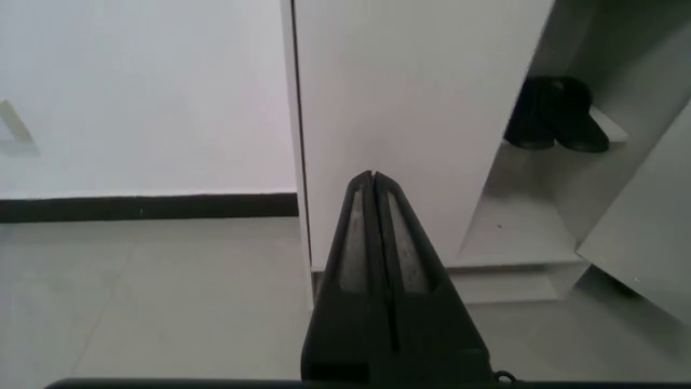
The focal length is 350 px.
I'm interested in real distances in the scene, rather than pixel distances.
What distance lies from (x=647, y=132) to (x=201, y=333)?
0.883m

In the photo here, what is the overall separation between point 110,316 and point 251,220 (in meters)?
0.367

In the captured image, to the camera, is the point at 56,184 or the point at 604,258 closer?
the point at 604,258

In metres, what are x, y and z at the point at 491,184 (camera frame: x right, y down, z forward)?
(0.347, -0.037, 0.830)

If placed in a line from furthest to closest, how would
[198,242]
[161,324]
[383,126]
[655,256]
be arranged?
1. [198,242]
2. [161,324]
3. [655,256]
4. [383,126]

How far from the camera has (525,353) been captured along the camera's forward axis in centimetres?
72.3

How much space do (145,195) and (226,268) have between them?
28.4 centimetres

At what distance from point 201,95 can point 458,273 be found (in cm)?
67.2

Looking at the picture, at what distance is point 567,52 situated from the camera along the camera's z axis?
28.11 inches

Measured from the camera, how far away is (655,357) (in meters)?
0.722

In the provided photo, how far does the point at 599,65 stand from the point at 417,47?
1.600ft

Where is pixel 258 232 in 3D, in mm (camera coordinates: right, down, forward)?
(-218, 84, 906)

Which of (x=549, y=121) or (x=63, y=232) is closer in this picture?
(x=549, y=121)

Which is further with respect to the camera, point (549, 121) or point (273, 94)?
point (273, 94)

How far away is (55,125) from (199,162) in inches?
11.61

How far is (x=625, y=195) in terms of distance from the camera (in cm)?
57.9

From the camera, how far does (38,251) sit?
0.852 meters

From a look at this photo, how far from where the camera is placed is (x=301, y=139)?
45.0 cm

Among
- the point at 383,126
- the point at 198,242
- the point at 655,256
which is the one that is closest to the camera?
the point at 383,126

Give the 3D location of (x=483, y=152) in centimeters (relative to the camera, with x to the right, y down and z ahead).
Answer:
(19.4, -6.5, 49.2)

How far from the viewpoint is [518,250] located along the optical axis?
705 millimetres

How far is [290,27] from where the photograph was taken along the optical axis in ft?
1.170

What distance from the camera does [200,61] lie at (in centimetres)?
67.8
